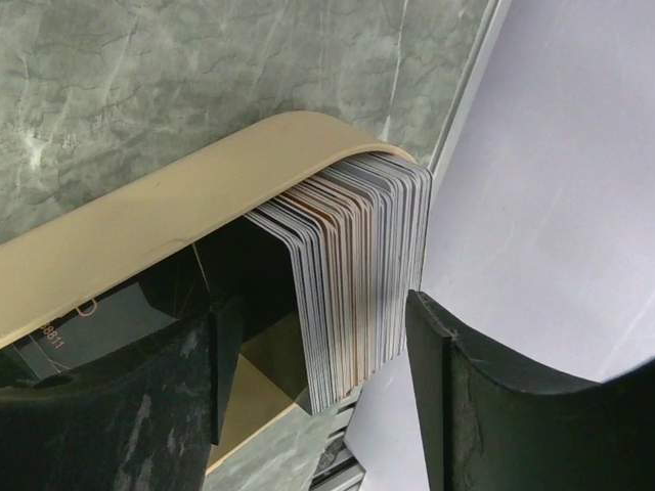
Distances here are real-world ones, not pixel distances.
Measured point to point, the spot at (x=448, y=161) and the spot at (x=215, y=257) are 167 mm apart.
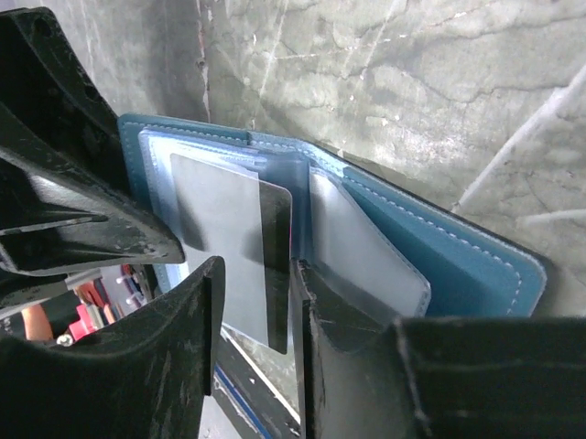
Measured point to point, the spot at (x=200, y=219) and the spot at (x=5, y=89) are 102 mm apart.
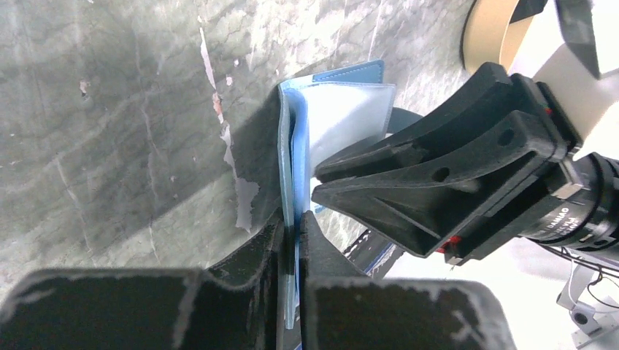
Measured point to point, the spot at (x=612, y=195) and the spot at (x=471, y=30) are 248 mm apart.
